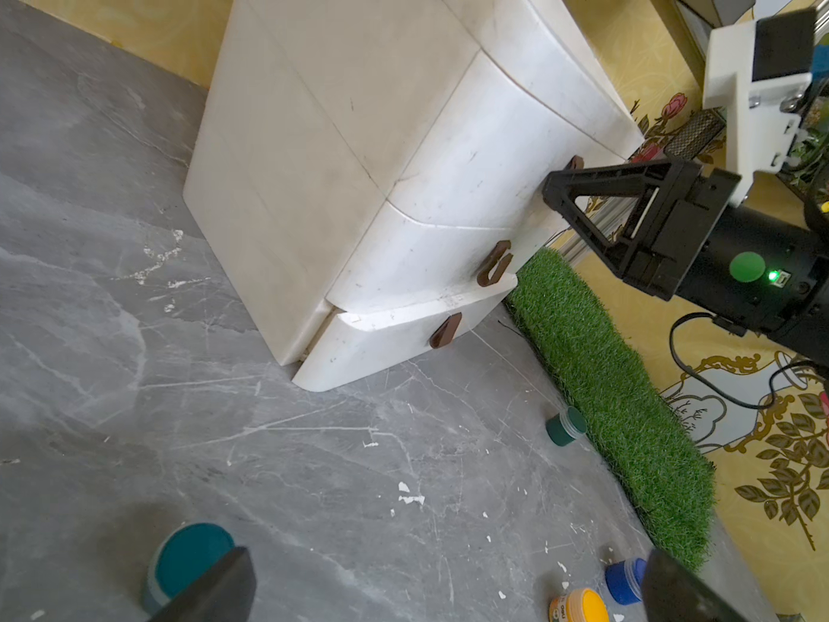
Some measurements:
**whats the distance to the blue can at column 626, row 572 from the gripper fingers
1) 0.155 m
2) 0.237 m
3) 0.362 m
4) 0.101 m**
3

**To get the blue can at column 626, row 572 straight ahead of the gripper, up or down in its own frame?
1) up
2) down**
2

